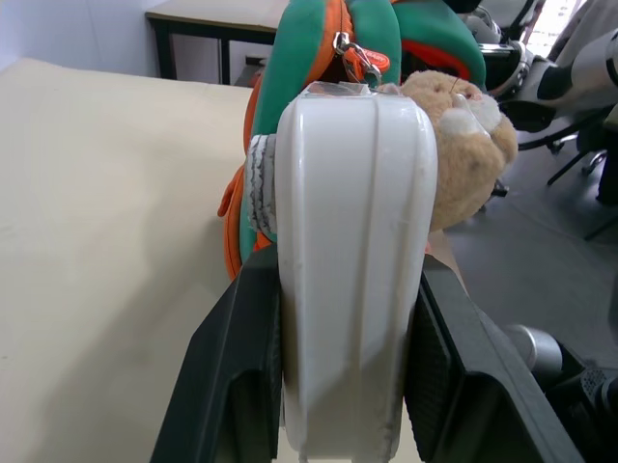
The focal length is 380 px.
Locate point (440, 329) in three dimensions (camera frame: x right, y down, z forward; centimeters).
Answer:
(2.1, 1.6, 6.1)

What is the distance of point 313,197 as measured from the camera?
0.209ft

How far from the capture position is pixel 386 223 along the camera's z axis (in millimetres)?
64

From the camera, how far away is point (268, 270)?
0.238ft

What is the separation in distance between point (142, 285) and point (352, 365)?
9.40 inches

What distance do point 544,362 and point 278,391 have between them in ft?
1.484

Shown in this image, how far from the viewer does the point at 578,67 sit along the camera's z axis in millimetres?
333

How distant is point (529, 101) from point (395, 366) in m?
0.388

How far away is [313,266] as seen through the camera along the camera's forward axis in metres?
0.065

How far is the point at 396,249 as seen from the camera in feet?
0.210

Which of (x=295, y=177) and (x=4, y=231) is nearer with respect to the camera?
(x=295, y=177)

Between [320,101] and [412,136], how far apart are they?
17 millimetres

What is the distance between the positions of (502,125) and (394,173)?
0.080m

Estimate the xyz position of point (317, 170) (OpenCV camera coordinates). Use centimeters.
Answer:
(0.1, -1.1, 6.4)

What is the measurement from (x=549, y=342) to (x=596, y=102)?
0.848 feet

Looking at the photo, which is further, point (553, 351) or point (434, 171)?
point (553, 351)

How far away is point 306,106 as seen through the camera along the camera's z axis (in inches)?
2.57

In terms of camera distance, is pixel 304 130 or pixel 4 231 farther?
pixel 4 231

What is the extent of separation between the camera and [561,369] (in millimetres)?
414

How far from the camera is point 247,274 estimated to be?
7.1 centimetres

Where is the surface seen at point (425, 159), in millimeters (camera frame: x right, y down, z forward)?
(20, -12, 64)
